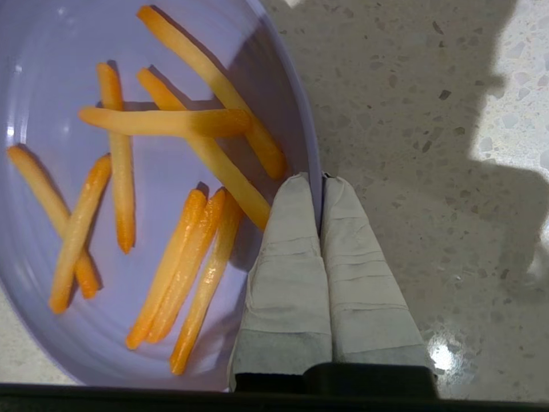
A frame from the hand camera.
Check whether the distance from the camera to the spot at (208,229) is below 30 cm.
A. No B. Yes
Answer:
B.
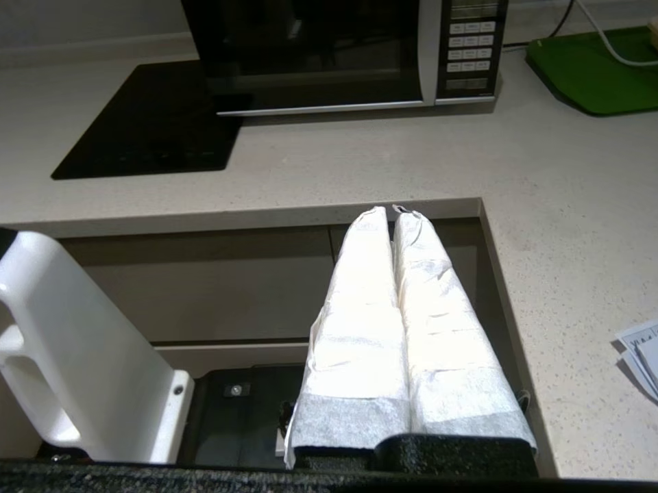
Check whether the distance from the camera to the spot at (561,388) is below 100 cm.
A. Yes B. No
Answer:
A.
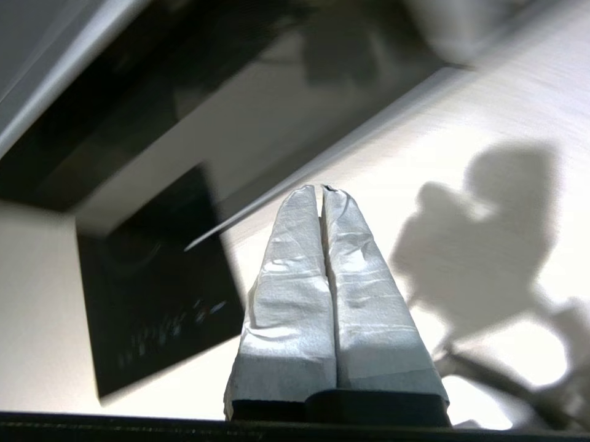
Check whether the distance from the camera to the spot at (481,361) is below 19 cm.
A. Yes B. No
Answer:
B.
